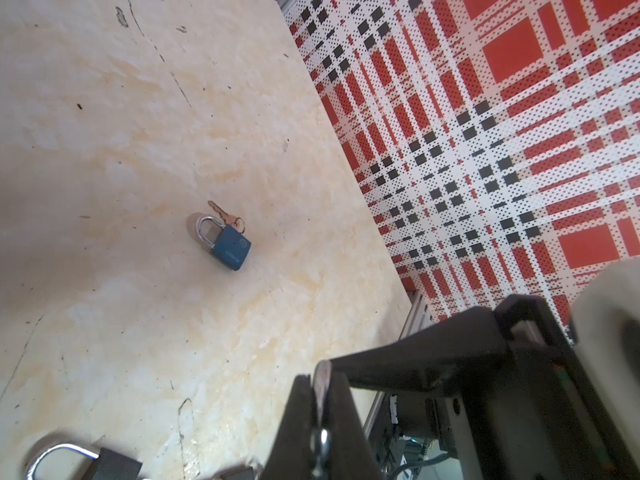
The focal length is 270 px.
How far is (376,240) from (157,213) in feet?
1.44

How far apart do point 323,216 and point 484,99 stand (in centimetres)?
37.1

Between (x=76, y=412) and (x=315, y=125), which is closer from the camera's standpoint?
(x=76, y=412)

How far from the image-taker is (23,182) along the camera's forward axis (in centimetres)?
19.1

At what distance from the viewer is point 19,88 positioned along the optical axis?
20.5cm

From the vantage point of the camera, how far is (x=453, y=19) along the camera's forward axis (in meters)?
0.49

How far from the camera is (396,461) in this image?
39.7 cm

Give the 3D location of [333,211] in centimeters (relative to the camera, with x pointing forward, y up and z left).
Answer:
(49.4, 4.9, -2.5)

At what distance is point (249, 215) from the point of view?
1.122 ft

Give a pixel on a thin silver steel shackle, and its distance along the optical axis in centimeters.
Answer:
[321,391], 8.5 centimeters

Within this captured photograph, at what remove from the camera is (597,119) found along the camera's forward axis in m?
0.45

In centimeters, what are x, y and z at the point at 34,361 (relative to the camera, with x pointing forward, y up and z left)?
(17.2, -7.2, 18.2)

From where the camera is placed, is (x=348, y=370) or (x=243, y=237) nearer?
(x=348, y=370)

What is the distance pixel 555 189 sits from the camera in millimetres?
501

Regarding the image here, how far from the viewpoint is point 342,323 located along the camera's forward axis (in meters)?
0.42

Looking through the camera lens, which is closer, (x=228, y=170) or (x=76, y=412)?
(x=76, y=412)

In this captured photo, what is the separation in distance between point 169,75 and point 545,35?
578mm

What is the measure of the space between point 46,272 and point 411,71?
627mm
